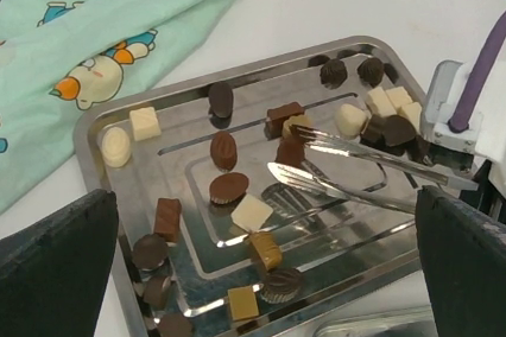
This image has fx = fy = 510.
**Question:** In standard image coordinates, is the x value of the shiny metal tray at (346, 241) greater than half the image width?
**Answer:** yes

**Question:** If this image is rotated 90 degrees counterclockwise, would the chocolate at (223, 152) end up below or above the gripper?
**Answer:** below

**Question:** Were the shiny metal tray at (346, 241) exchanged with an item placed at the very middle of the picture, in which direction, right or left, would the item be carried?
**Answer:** right

